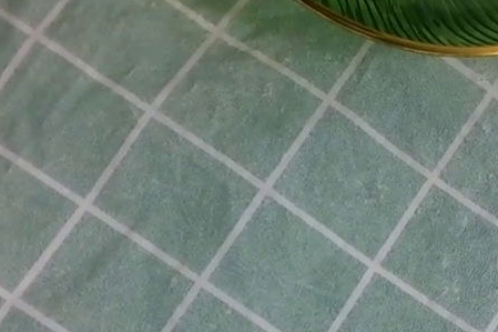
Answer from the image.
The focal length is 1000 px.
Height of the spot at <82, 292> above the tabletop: 0 cm
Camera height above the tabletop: 36 cm
